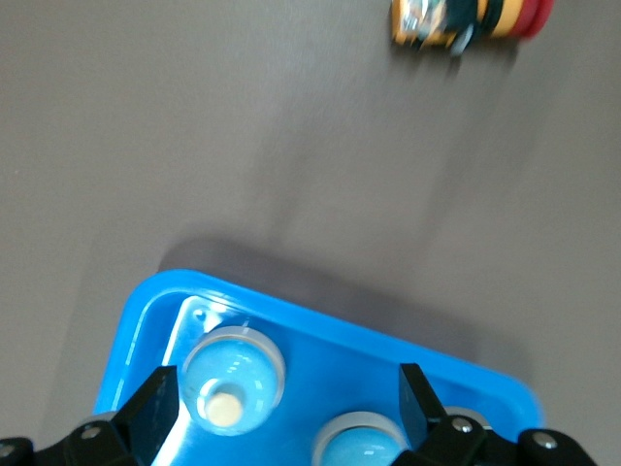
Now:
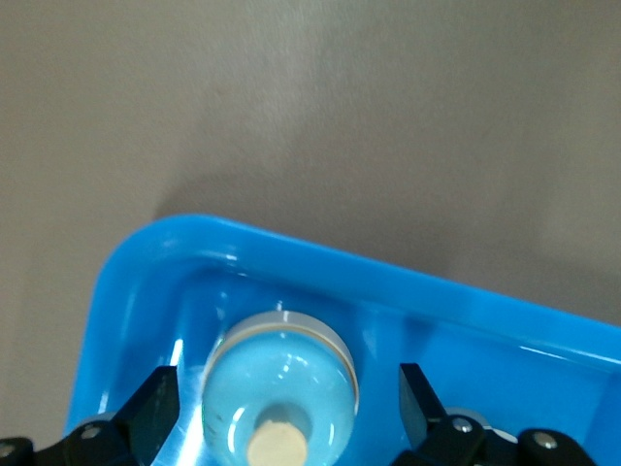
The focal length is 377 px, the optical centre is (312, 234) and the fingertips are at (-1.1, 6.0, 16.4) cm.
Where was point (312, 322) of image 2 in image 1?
[260, 336]
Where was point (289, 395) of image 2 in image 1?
[235, 379]
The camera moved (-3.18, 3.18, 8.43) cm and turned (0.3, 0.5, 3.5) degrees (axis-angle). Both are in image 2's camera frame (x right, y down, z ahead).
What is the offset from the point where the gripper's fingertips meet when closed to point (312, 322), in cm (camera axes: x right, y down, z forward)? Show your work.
Same point in image 1: (260, 336)
Lens distortion: small
Corrected for the turn = (260, 336) rotated by (-0.3, -0.5, -3.5) degrees = (263, 341)
Shift in x = 263 − 312 = -49 px
Pixels from centre = 263 − 312 = -49 px
Depth = (focal length × move right − pixels from centre × move ahead) / shift = (377 × (-3.18) − (-49) × 8.43) / (-49) = (-1198.86 − (-413.07)) / (-49) = -785.79 / (-49) = 16.0 cm
Right of the camera = (x − centre x) × depth / focal length = (312 − 312) × 16.0 / 377 = 0.0 cm
Down from the camera = (y − centre y) × depth / focal length = (322 − 234) × 16.0 / 377 = 3.7 cm
Offset = (right, down, depth) − fingertips = (0.0, 3.7, 16.0) − (-1.1, 6.0, 16.4) = (1.1, -2.3, -0.4) cm
Between the fingers? no
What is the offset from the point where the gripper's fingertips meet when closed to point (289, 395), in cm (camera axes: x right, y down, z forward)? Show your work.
Same point in image 1: (235, 379)
Lens distortion: small
Corrected for the turn = (235, 379) rotated by (-0.3, -0.5, -3.5) degrees = (241, 386)
Shift in x = 241 − 289 = -48 px
Pixels from centre = 241 − 312 = -71 px
Depth = (focal length × move right − pixels from centre × move ahead) / shift = (377 × (-3.18) − (-71) × 8.43) / (-48) = (-1198.86 − (-598.53)) / (-48) = -600.33 / (-48) = 12.5 cm
Right of the camera = (x − centre x) × depth / focal length = (289 − 312) × 12.5 / 377 = -0.8 cm
Down from the camera = (y − centre y) × depth / focal length = (395 − 234) × 12.5 / 377 = 5.3 cm
Offset = (right, down, depth) − fingertips = (-0.8, 5.3, 12.5) − (-1.1, 6.0, 16.4) = (0.3, -0.7, -3.9) cm
Between the fingers? maybe
